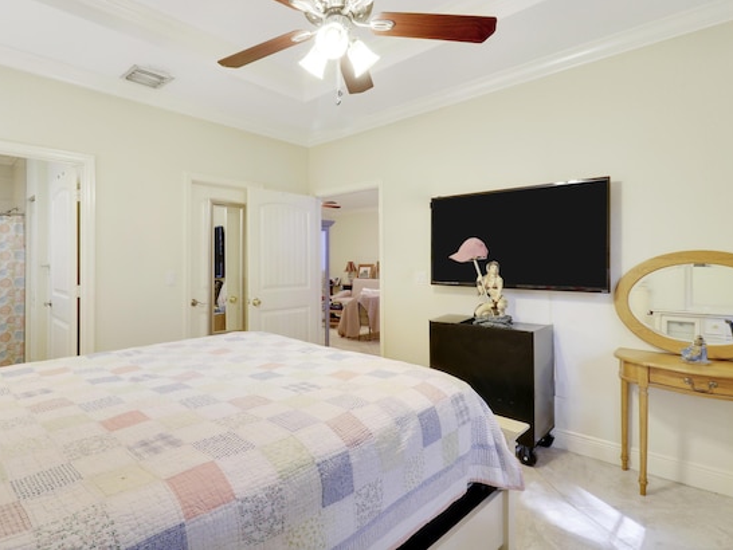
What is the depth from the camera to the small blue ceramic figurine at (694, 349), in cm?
208.0
